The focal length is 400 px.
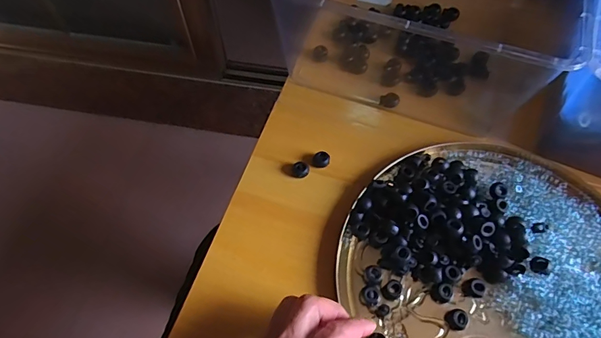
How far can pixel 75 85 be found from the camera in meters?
1.148

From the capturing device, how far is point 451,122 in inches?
18.59

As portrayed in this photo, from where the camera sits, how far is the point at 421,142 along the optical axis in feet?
1.524

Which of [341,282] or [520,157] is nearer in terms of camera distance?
[341,282]

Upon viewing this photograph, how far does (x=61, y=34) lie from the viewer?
1.128 meters

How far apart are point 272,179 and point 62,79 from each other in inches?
39.35

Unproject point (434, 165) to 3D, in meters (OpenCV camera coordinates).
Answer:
(0.140, -0.003, 0.421)

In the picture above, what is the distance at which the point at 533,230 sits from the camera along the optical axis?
0.382m

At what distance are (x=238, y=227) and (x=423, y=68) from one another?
0.969ft

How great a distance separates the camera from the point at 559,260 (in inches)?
14.79

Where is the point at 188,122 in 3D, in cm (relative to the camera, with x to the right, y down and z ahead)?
(-33.5, -14.1, 120.6)

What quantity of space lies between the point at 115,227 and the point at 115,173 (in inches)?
7.67

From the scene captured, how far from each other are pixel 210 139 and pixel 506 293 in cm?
92.2

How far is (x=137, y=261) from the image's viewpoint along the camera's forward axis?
1.323 meters

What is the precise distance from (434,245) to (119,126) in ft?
3.326

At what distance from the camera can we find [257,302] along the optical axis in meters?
0.370

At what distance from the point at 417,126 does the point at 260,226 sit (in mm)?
218

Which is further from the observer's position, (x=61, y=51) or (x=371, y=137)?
(x=61, y=51)

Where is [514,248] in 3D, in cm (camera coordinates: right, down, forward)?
(20.1, 7.5, 37.8)

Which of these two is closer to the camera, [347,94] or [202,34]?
[347,94]

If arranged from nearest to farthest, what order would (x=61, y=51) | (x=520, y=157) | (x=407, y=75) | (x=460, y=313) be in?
(x=460, y=313), (x=520, y=157), (x=407, y=75), (x=61, y=51)

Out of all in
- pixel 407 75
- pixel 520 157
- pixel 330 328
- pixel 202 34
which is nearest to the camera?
pixel 330 328

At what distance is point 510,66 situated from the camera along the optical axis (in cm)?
50.2
